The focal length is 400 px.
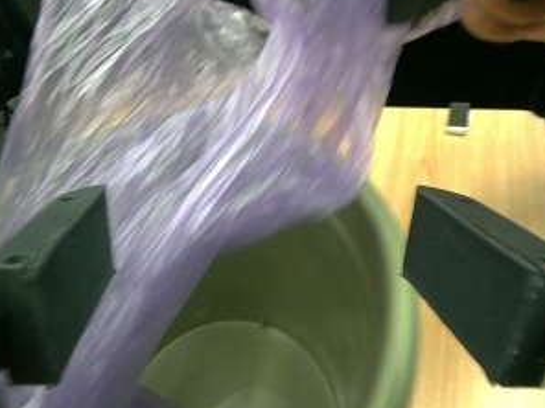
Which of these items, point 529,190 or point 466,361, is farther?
point 529,190

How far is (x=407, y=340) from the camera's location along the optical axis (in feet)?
0.40

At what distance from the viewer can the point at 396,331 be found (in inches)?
4.88

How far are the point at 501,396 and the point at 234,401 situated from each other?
0.19 meters

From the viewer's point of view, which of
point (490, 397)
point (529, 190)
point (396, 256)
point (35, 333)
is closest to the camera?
point (35, 333)

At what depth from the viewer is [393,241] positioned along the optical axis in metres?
0.15

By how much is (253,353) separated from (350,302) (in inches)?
6.09

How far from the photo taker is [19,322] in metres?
0.06

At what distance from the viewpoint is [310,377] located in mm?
310

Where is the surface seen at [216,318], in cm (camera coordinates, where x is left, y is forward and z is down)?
(5.0, 34.6, 10.1)

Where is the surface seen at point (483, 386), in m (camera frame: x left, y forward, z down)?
(-0.145, 0.294, 0.127)

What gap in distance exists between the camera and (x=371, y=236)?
15.8cm

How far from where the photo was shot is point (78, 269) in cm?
7.7

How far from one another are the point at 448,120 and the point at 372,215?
0.39m

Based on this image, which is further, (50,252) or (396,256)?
(396,256)

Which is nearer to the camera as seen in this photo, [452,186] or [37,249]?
[37,249]

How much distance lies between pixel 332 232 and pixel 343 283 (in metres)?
0.03

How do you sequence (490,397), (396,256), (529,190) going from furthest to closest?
1. (529,190)
2. (490,397)
3. (396,256)

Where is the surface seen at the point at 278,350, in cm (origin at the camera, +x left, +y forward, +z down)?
(-0.4, 33.0, 12.0)

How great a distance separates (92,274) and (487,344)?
7.7 centimetres

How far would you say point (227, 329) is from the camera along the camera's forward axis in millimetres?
349

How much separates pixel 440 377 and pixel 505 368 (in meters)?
0.27

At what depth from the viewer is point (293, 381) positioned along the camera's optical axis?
12.20 inches
